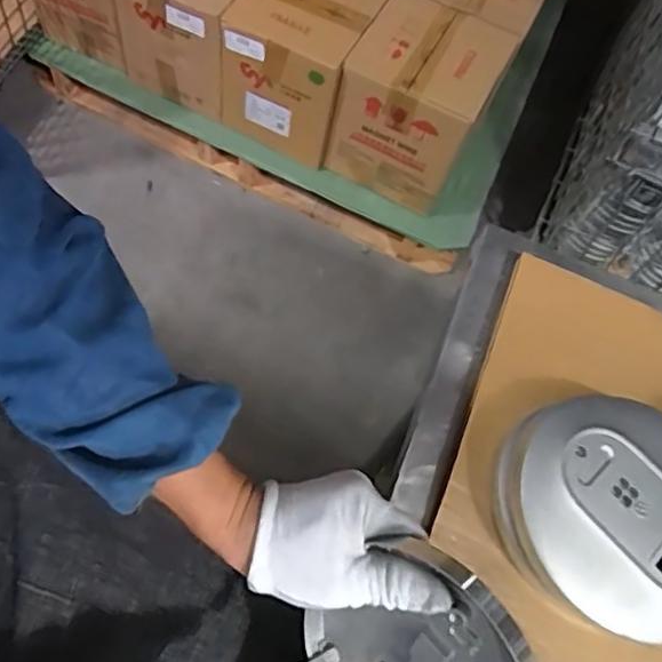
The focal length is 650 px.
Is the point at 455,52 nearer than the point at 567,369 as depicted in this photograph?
No

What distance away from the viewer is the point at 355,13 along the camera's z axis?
1.031 meters

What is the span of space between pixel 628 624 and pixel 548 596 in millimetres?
49

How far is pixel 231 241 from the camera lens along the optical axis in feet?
4.082

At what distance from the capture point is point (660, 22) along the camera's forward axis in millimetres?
1146

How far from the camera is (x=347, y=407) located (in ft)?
3.850

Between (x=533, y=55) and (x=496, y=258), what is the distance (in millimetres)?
1084

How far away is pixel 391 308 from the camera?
4.097 ft

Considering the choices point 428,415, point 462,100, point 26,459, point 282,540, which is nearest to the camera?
point 282,540

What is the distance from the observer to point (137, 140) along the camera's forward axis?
50.97 inches

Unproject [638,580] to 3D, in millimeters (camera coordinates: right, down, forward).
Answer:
(169, 135, 398)

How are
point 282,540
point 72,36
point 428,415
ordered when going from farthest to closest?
point 72,36
point 428,415
point 282,540

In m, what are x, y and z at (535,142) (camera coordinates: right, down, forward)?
(0.435, -0.406, 1.392)

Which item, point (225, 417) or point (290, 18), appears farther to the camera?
point (290, 18)

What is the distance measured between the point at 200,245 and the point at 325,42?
44.7 cm

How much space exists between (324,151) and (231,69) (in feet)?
0.729

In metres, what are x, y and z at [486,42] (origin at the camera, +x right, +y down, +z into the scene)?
(0.260, -0.483, 1.063)

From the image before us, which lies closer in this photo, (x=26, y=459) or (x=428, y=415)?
(x=26, y=459)

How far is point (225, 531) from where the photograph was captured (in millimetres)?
364

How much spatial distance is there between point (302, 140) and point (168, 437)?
904 mm

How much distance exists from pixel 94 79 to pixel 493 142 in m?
0.826

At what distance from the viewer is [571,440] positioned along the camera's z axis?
0.422 meters

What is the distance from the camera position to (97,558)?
41.4 cm
